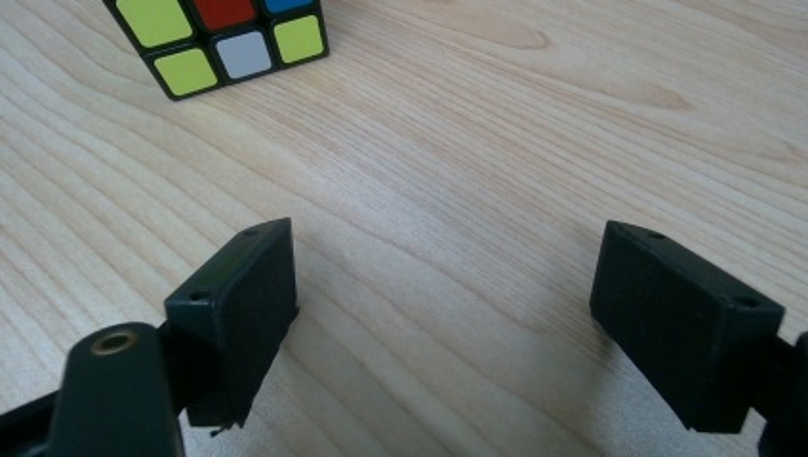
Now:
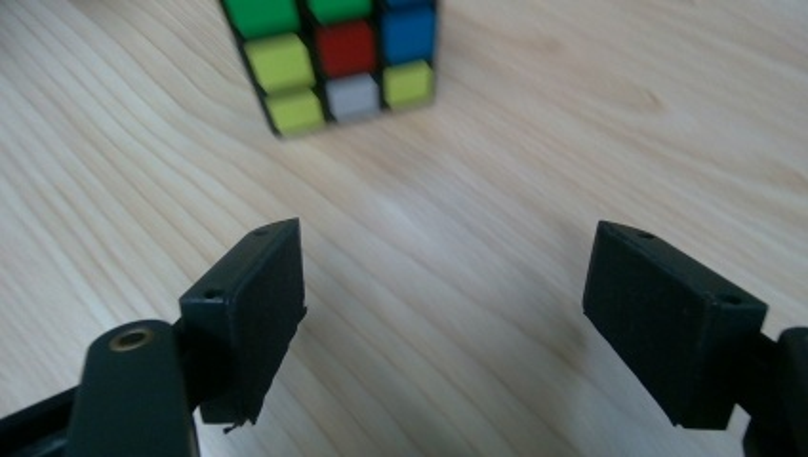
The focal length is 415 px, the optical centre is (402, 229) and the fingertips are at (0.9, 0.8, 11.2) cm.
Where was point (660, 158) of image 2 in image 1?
[549, 90]
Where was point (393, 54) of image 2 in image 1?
[274, 3]
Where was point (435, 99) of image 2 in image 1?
[328, 51]
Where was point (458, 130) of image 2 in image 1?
[353, 79]
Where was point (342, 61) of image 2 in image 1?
[221, 12]
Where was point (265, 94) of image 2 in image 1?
[145, 49]
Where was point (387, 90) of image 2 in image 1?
[277, 43]
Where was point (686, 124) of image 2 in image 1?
[574, 58]
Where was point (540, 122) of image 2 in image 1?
[431, 65]
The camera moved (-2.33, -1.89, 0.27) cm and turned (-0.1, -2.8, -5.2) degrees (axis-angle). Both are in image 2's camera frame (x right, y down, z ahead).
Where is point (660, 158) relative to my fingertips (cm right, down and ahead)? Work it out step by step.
Same point in image 1: (549, 90)
Lens distortion: small
Without the rotation = (549, 90) rotated by (0.1, 2.8, 5.2) degrees = (585, 102)
Disparity in x = 585 - 660 = -75 px
Pixels from centre = 585 - 402 = 183 px
Depth = (focal length * move right - pixels from centre * move ahead) / disparity = (415 * (-2.33) - 183 * 0.27) / (-75) = (-966.95 - 49.41) / (-75) = -1016.36 / (-75) = 13.6 cm
Right of the camera = (x - centre x) * depth / focal length = (660 - 402) * 13.6 / 415 = 8.5 cm
Down from the camera = (y - centre y) * depth / focal length = (158 - 229) * 13.6 / 415 = -2.3 cm
From the fingertips = (right, down, depth) - fingertips = (8.5, -2.3, 13.6) - (0.9, 0.8, 11.2) = (7.6, -3.1, 2.4) cm
If I closed now, would that point be between the fingertips? no
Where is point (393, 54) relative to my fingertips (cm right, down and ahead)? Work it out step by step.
Same point in image 1: (274, 3)
Lens distortion: small
Without the rotation = (274, 3) rotated by (0.1, 2.8, 5.2) degrees = (316, -5)
Disparity in x = 316 - 393 = -77 px
Pixels from centre = 316 - 402 = -86 px
Depth = (focal length * move right - pixels from centre * move ahead) / disparity = (415 * (-2.33) - (-86) * 0.27) / (-77) = (-966.95 - (-23.22)) / (-77) = -943.73 / (-77) = 12.3 cm
Right of the camera = (x - centre x) * depth / focal length = (393 - 402) * 12.3 / 415 = -0.3 cm
Down from the camera = (y - centre y) * depth / focal length = (54 - 229) * 12.3 / 415 = -5.2 cm
From the fingertips = (right, down, depth) - fingertips = (-0.3, -5.2, 12.3) - (0.9, 0.8, 11.2) = (-1.2, -6.0, 1.1) cm
If I closed now, would that point be between the fingertips? no
